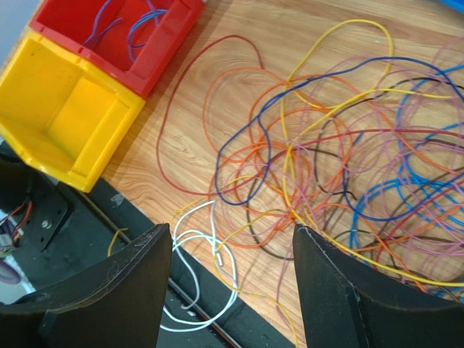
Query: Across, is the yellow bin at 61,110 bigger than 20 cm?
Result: Nope
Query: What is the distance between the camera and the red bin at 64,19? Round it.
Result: Its depth is about 43 cm.
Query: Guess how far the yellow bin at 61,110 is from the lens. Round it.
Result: 48 cm from the camera.
